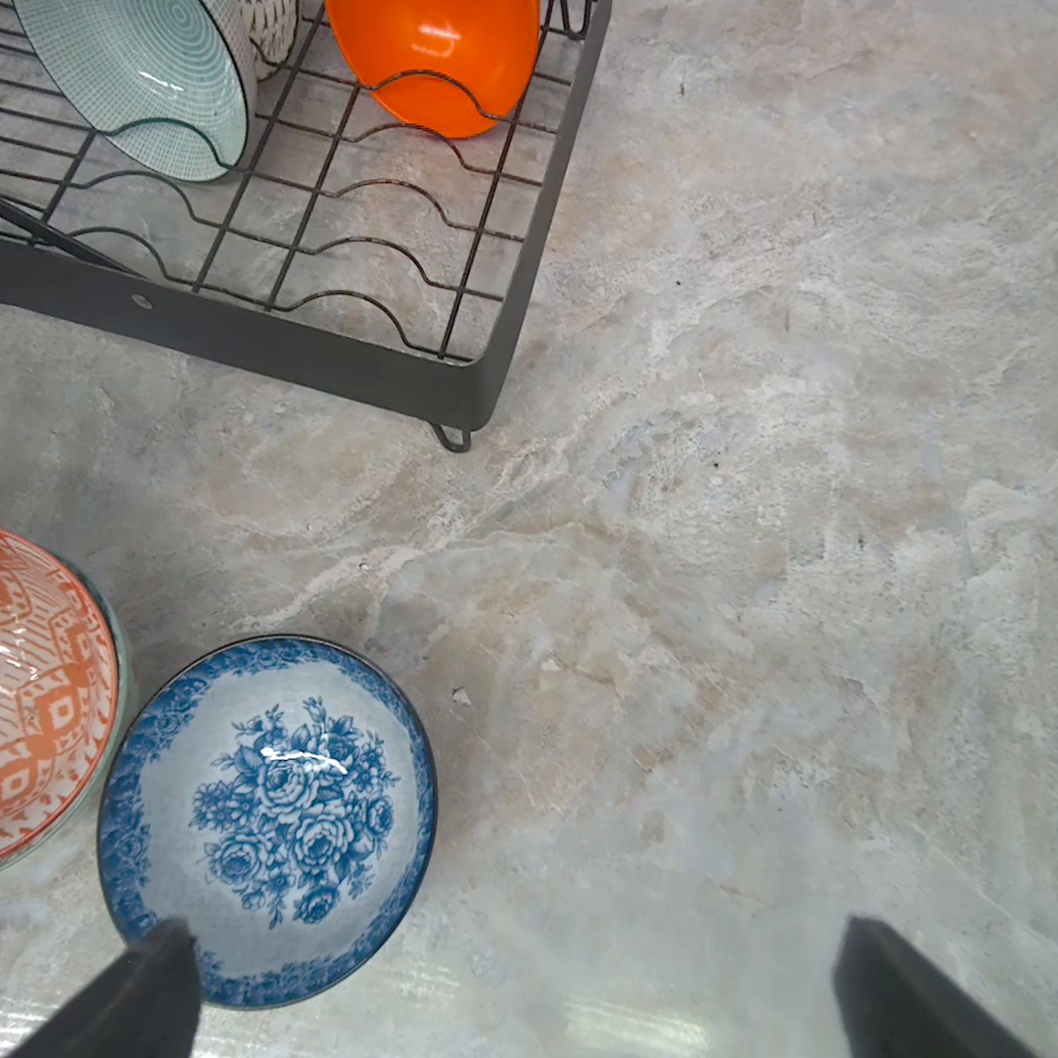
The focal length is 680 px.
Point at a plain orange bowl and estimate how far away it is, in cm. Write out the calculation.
Position in the image: (414, 19)
Edge pixels: (342, 52), (537, 52)
Apparent size = 537 - 342 = 195 px
Real size ≈ 10.7 cm
Distance = focal length · real size / apparent size = 680 · 10.7 / 195 = 37.3 cm
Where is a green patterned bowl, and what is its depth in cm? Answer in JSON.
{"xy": [139, 35], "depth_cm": 34.7}
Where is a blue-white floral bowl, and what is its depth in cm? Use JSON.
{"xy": [273, 782], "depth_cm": 28.4}
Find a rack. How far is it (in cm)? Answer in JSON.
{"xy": [246, 262], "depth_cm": 36.6}
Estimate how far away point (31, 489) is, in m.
0.330
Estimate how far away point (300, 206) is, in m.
0.373
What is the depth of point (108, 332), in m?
0.355
